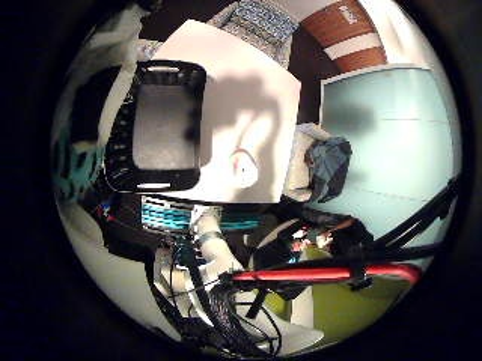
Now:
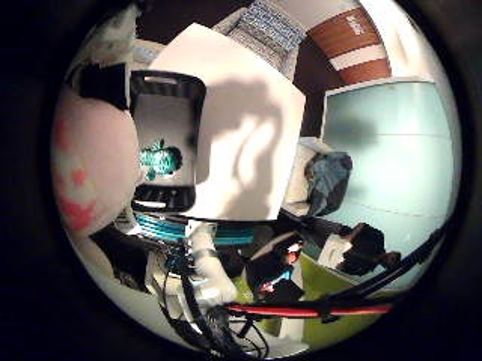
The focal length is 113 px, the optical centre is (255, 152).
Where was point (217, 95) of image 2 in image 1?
[216, 84]
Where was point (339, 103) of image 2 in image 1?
[336, 90]
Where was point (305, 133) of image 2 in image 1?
[303, 119]
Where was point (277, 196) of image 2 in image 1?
[278, 181]
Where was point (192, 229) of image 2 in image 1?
[197, 214]
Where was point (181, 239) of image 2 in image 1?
[187, 226]
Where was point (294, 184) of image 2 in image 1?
[294, 170]
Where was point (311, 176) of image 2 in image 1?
[311, 162]
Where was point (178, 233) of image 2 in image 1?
[184, 220]
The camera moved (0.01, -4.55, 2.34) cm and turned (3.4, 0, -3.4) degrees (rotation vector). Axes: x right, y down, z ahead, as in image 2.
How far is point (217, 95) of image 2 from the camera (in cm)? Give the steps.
Same point in image 1: (216, 84)
Lens distortion: too large to triangulate
Estimated depth ≈ 40.0 cm
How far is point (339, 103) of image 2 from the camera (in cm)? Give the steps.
Same point in image 1: (336, 90)
Lens distortion: too large to triangulate
Estimated depth ≈ 202.8 cm
